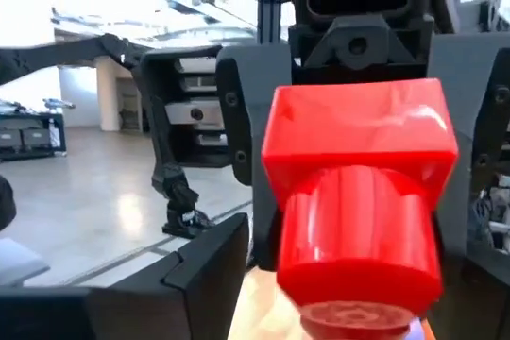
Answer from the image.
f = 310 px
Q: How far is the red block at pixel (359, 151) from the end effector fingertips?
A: Around 50mm to the red block at pixel (359, 151).
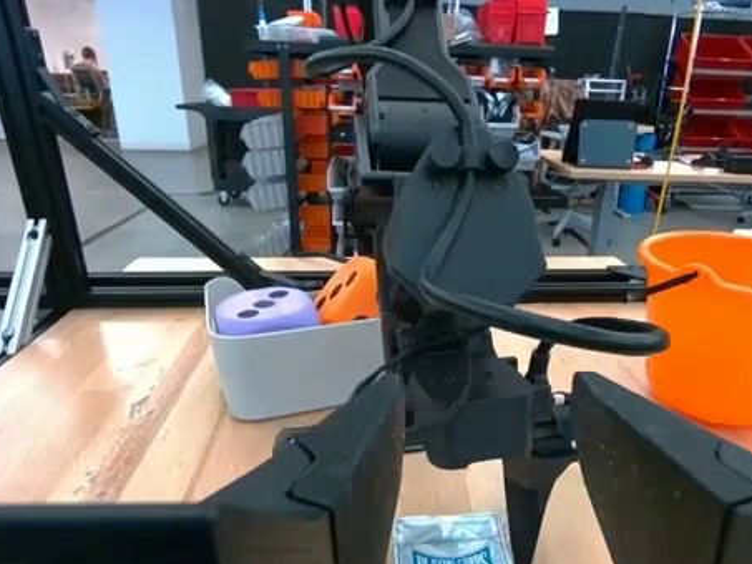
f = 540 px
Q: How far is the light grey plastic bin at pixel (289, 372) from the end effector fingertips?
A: Around 343mm to the light grey plastic bin at pixel (289, 372).
